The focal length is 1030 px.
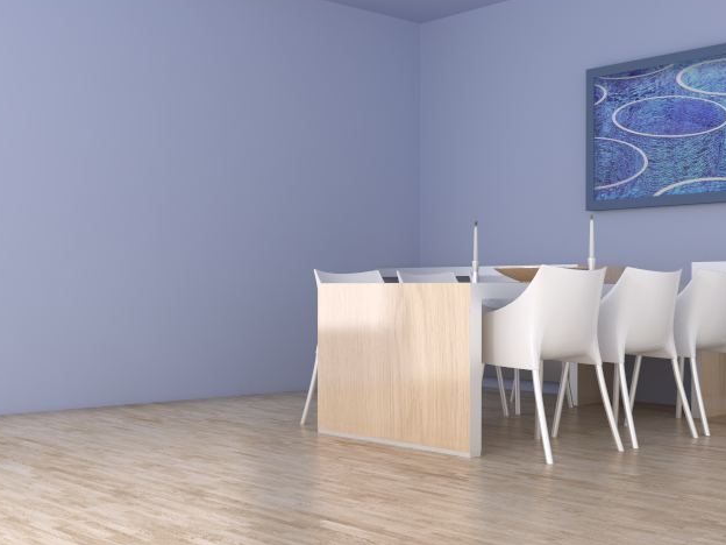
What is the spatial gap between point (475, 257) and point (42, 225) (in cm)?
244

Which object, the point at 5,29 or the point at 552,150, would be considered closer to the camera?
the point at 5,29

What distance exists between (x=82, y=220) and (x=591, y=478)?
3509 millimetres

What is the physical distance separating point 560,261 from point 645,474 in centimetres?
310

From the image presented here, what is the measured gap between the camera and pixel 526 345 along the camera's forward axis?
4.19 metres

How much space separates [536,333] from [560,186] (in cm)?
281

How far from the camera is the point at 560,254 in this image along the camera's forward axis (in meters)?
6.80

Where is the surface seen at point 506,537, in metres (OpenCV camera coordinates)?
(0.40, 0.74, 2.85)

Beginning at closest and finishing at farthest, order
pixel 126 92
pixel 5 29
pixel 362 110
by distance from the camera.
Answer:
pixel 5 29
pixel 126 92
pixel 362 110

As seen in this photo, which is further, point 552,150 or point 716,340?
point 552,150

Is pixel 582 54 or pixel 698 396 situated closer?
pixel 698 396

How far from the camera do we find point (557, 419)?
15.7 ft

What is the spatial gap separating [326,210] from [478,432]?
128 inches

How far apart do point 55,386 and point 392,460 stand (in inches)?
101

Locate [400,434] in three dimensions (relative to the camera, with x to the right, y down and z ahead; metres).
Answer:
(0.17, 0.71, 4.52)

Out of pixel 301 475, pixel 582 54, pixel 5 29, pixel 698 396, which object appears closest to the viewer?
pixel 301 475

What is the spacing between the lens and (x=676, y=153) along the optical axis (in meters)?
6.07

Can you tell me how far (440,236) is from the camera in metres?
7.64

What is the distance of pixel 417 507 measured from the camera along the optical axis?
10.7 ft

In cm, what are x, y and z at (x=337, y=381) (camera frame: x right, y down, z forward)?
(-12, 51, 485)

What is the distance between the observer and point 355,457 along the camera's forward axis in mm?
4237

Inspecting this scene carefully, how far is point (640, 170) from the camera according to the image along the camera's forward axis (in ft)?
20.5

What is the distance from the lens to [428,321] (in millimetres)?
4400
